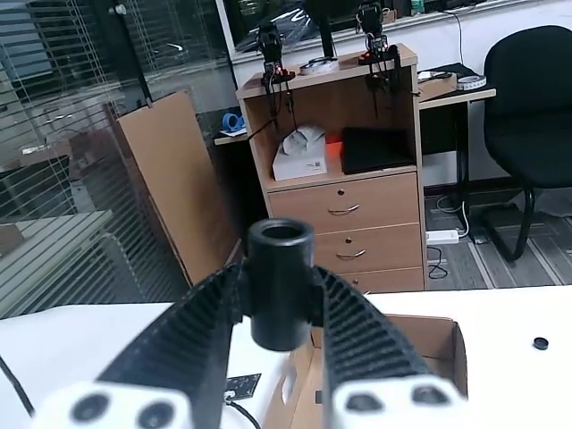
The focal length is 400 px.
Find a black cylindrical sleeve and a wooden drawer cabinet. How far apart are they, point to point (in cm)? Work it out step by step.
Black cylindrical sleeve: at (281, 308), depth ~ 13.3 cm
Wooden drawer cabinet: at (344, 206), depth ~ 158.7 cm
Gap across the image ~ 21.4 cm
Depth gap = 158.7 - 13.3 = 145.4 cm
Distance = sqrt(gap across the image**2 + depth gap**2) = sqrt(21.4**2 + 145.4**2) = 147.0 cm
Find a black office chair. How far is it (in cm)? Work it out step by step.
Position in the image: (532, 99)
Opposite edges: (527, 29), (527, 235)
Apparent span = 235 - 29 = 206 px
True span ~ 107.4 cm
Depth = focal length * true span / apparent span = 400 * 107.4 / 206 = 208.5 cm
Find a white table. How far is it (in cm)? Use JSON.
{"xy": [81, 343], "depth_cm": 69.5}
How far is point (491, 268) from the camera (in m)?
2.199
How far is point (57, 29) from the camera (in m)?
1.053
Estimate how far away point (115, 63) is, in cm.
127.7
